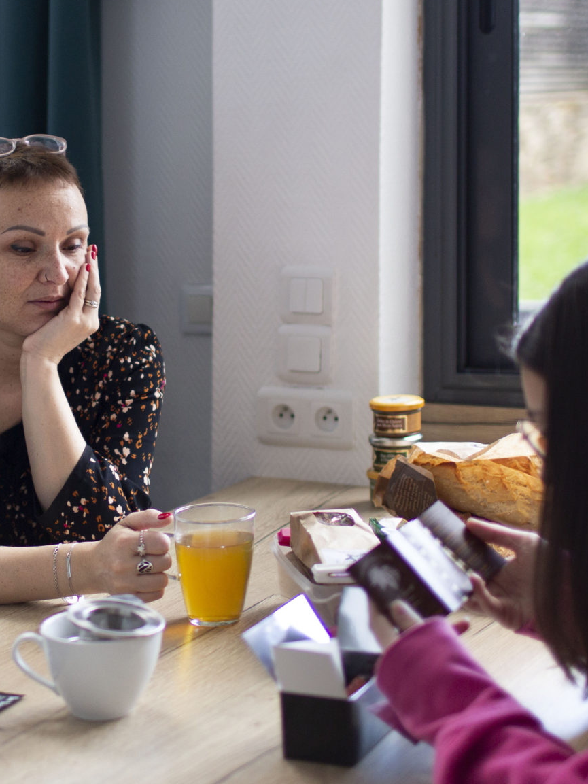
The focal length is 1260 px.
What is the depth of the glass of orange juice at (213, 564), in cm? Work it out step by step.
Edges: (213, 502), (213, 626)
True size ≈ 12.3 cm
Size in pixels = 626 - 502 = 124 px
Depth = focal length × true size / size in pixels = 1260 × 12.3 / 124 = 125.0 cm
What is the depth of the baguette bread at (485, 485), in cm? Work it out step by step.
Edges: (410, 462), (541, 462)
True size ≈ 15.9 cm
Size in pixels = 541 - 410 = 131 px
Depth = focal length × true size / size in pixels = 1260 × 15.9 / 131 = 152.9 cm
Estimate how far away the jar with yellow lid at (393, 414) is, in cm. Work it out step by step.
Edges: (369, 404), (424, 404)
True size ≈ 7.7 cm
Size in pixels = 424 - 369 = 55 px
Depth = focal length × true size / size in pixels = 1260 × 7.7 / 55 = 176.4 cm
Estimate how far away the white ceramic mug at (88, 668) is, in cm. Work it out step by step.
Edges: (11, 654), (158, 654)
True size ≈ 11.5 cm
Size in pixels = 158 - 11 = 147 px
Depth = focal length × true size / size in pixels = 1260 × 11.5 / 147 = 98.6 cm
